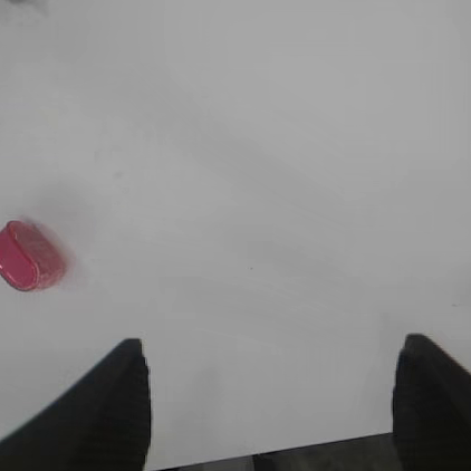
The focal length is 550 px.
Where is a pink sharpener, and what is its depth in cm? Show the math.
Position in the image: (22, 256)
Endpoints: (2, 230), (49, 286)
Span in pixels = √((49 − 2)² + (286 − 230)²) = 73 px
Physical span ≈ 3.8 cm
Distance from the camera = focal length × physical span ÷ span in pixels = 550 × 3.8 ÷ 73 = 28.6 cm
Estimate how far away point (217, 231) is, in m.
0.323
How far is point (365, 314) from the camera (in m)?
0.330
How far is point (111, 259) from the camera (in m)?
0.323
